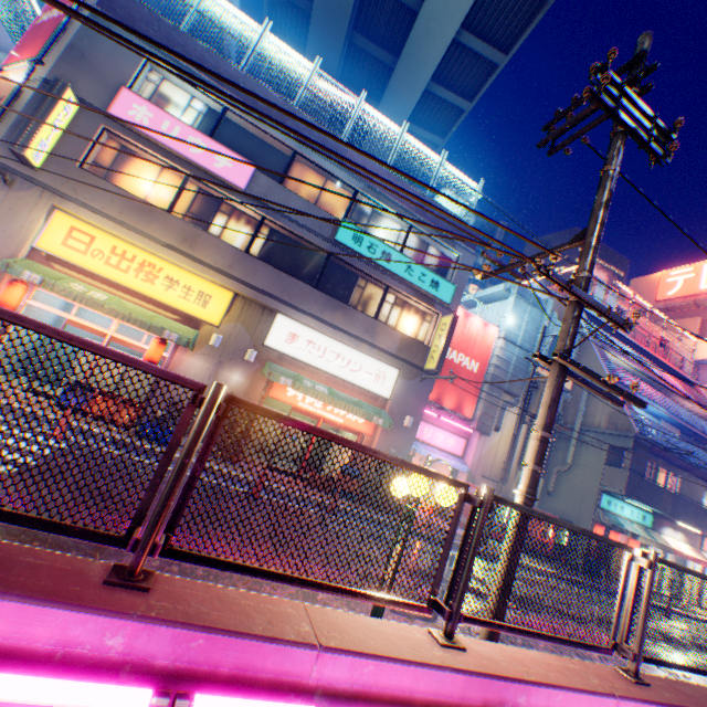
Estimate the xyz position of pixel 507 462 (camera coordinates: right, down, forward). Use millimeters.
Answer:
(6614, 4670, 15172)

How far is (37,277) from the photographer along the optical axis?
32.1 ft

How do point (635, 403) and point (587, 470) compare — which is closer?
point (635, 403)

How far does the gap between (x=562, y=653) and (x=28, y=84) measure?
68.3 ft

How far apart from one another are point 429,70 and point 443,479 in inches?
983

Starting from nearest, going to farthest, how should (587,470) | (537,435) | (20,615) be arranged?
(20,615), (537,435), (587,470)

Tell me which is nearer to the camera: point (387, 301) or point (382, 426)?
point (382, 426)

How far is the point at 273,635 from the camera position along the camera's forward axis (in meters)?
2.18

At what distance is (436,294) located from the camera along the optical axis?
50.2ft

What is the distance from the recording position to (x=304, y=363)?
13.6 meters

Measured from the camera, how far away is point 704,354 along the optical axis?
107 feet

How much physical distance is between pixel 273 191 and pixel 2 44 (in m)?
14.5

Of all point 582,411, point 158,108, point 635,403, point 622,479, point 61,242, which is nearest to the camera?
point 635,403

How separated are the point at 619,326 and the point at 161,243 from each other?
40.8 feet

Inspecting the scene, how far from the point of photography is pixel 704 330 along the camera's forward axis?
1414 inches

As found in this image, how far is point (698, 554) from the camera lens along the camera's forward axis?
20547 millimetres

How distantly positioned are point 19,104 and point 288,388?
12.1 m

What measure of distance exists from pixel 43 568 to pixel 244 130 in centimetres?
1522

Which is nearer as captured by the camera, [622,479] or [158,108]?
[158,108]

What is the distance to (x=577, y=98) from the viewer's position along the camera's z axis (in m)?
6.61

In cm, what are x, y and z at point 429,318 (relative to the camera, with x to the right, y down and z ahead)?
(341, -157, 1592)

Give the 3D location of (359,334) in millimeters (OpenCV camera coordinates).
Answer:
(240, -763, 13961)

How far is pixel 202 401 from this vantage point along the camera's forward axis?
238cm
